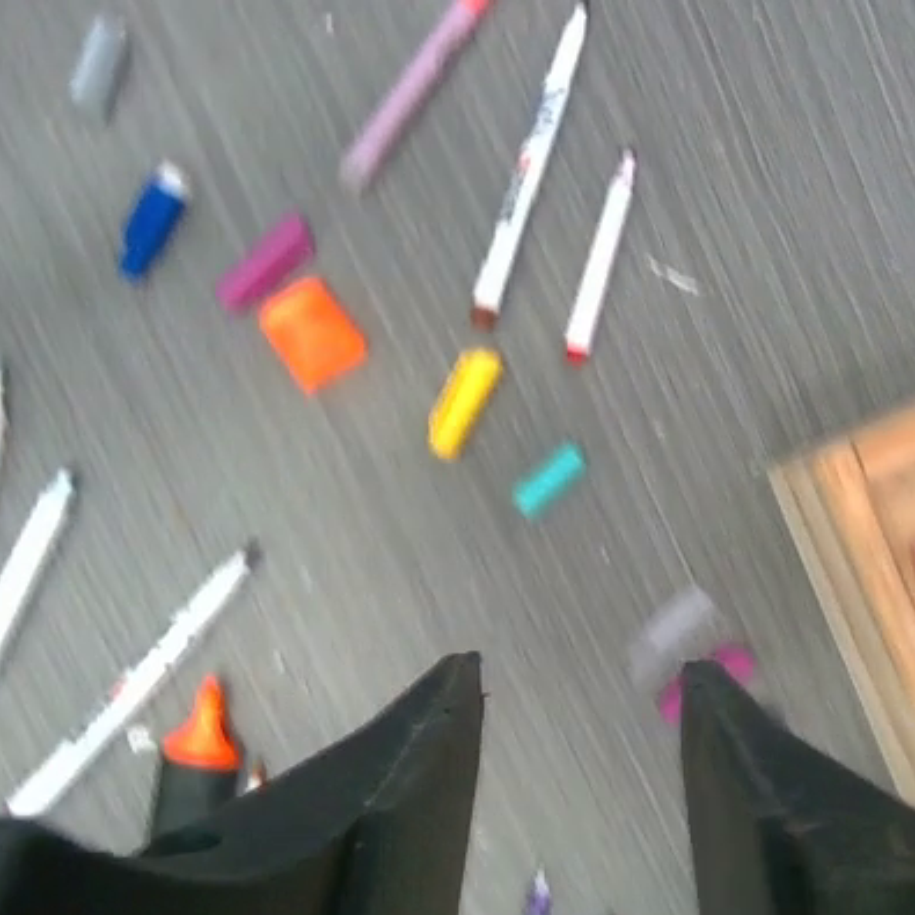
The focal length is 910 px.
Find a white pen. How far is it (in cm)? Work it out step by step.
Location: (621, 186)
Opposite edges: (572, 359), (630, 152)
Size in the image = √((630 − 572)² + (359 − 152)²) = 215 px
Actual size ≈ 8.6 cm
Distance from the camera = focal length × actual size ÷ size in the image = 910 × 8.6 ÷ 215 = 36.4 cm
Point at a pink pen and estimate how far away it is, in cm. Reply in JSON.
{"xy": [422, 75], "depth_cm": 33.6}
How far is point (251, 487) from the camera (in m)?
0.340
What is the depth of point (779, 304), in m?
0.370
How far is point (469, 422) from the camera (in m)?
0.344
